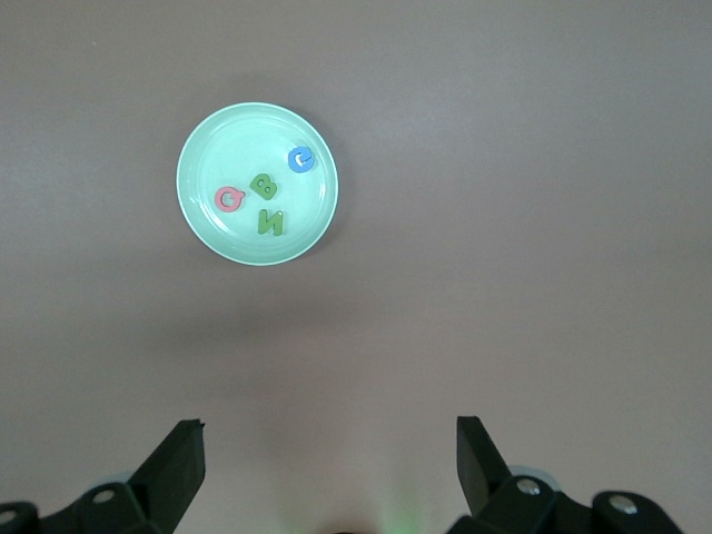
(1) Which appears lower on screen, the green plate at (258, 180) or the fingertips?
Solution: the fingertips
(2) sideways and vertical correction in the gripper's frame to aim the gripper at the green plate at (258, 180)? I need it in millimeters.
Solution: left by 112 millimeters; up by 126 millimeters
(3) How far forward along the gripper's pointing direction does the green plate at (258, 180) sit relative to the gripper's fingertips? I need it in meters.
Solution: about 0.401 meters
